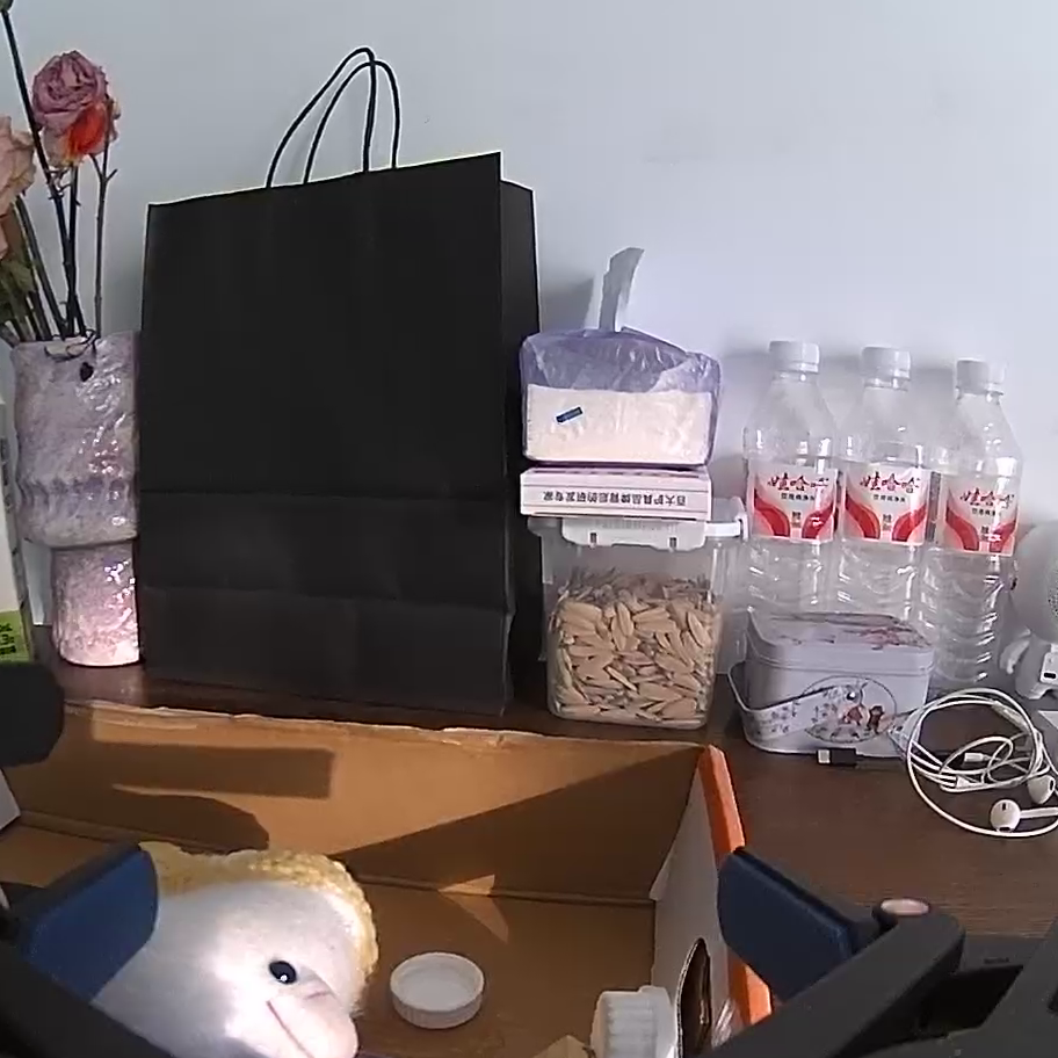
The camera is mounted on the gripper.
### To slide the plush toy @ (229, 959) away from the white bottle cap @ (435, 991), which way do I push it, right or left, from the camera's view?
left

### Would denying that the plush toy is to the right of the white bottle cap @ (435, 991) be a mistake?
no

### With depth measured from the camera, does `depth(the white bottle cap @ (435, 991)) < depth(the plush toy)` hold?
no

